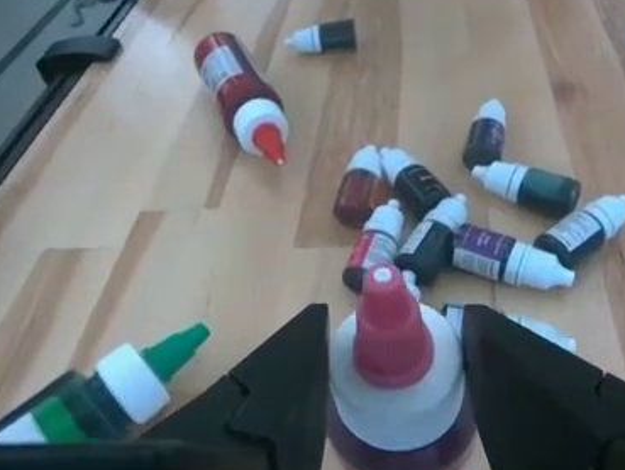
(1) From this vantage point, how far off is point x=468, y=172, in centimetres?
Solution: 27.4 centimetres, roughly.
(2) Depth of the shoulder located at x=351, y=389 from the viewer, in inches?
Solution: The depth is 4.4 inches.
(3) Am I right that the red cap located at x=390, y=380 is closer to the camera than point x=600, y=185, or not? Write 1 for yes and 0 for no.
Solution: 1
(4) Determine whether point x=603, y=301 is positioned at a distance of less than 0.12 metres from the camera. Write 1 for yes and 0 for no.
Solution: 0
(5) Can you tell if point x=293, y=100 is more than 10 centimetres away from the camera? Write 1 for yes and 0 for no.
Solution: 1
